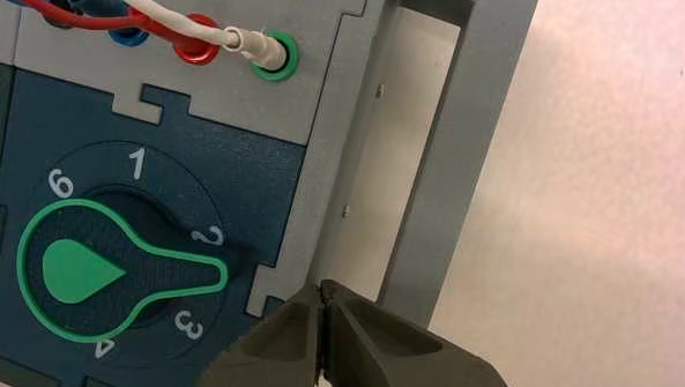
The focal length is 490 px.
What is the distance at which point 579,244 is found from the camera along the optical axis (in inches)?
8.63

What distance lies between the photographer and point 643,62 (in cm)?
20.8

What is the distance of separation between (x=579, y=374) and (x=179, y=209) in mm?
188

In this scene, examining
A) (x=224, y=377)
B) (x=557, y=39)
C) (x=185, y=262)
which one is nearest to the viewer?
(x=224, y=377)

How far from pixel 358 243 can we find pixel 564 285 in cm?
9.1

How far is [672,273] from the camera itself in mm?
216

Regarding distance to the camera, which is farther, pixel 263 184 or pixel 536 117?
pixel 536 117

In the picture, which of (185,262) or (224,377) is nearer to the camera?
(224,377)

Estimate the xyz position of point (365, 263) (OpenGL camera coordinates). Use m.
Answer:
(0.010, -0.033, -0.230)

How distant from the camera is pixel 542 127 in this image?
8.48 inches

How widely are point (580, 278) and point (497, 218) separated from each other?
0.142 ft

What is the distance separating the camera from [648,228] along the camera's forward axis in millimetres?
215

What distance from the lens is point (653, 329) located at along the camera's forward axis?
22.0 centimetres

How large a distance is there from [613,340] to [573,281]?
0.031 meters

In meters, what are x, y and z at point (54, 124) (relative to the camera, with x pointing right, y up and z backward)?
(-0.096, 0.023, -0.156)

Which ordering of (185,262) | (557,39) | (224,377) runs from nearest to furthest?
(224,377) → (185,262) → (557,39)

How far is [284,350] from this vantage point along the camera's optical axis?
0.089 m

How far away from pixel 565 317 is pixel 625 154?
0.073 metres

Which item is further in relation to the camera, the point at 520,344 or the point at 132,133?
the point at 520,344

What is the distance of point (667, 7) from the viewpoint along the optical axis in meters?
0.205

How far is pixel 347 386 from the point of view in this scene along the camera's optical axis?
4.31 inches

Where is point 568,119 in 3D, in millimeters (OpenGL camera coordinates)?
(93, 30, -214)

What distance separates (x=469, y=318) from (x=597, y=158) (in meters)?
0.087
